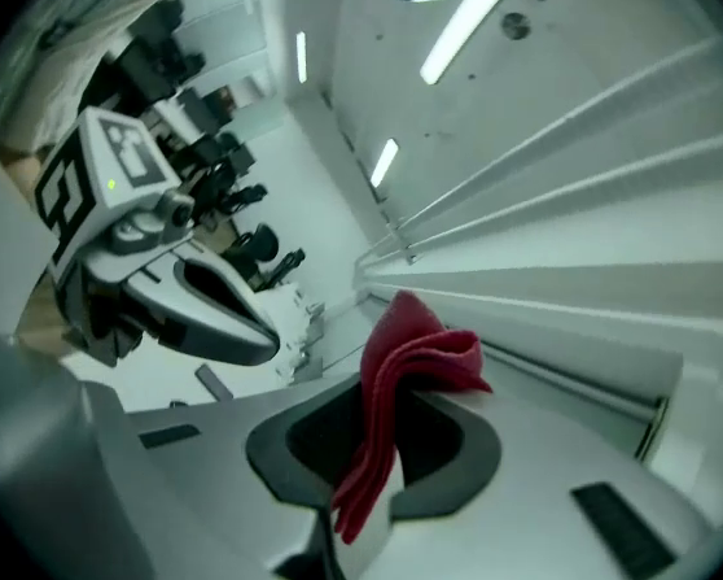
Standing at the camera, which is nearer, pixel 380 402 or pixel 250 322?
pixel 380 402

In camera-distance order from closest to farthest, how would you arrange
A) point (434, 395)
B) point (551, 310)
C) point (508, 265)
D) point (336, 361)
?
point (434, 395), point (551, 310), point (508, 265), point (336, 361)

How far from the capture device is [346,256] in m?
4.255

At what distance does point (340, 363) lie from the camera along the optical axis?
5.426 ft

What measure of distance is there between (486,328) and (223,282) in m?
1.005

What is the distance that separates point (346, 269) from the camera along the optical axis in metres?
4.240

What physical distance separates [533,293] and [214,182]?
70.55 inches

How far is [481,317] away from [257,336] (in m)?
0.958

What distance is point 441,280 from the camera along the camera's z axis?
1.347m

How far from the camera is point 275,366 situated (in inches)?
41.95

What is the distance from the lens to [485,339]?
2.888ft

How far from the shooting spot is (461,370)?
0.285 ft

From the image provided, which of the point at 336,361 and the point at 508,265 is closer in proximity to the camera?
the point at 508,265

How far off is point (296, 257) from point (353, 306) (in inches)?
52.40

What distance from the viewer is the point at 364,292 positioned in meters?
3.668

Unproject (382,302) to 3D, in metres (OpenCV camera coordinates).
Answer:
(0.290, 0.178, 2.661)

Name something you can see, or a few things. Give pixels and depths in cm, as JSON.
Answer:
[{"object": "cloth", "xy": [404, 374], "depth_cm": 9.4}]

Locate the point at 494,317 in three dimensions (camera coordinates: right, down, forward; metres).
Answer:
(0.569, 0.122, 0.741)
